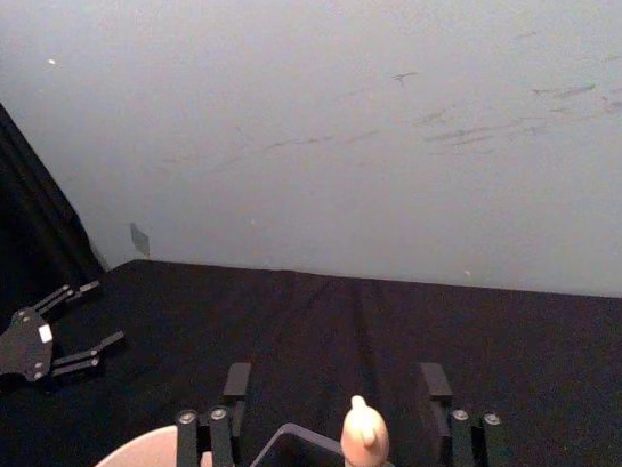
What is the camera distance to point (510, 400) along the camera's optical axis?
0.33 metres

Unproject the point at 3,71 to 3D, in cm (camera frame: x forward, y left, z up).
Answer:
(79.4, 54.2, 28.7)

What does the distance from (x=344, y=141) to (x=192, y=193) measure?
297 mm

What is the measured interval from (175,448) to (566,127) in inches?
14.51

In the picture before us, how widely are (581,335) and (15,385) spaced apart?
0.46m

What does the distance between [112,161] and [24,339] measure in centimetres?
43.3

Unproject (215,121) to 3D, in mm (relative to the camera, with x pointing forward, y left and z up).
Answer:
(553, 117, 137)

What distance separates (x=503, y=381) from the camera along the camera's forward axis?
1.116 feet

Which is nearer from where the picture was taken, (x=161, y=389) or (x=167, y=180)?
(x=161, y=389)

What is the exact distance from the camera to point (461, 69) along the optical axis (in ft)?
1.16

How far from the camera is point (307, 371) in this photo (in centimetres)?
42.8

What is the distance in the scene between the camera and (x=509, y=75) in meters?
0.34

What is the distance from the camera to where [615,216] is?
346 millimetres

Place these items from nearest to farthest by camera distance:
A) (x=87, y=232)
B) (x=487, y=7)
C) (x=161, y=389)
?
1. (x=487, y=7)
2. (x=161, y=389)
3. (x=87, y=232)

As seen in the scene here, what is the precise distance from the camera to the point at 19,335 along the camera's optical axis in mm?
383

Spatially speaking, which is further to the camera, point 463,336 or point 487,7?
point 463,336

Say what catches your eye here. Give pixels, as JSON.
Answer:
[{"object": "stirring spoon", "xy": [363, 434]}]

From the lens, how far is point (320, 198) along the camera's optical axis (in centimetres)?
52.1
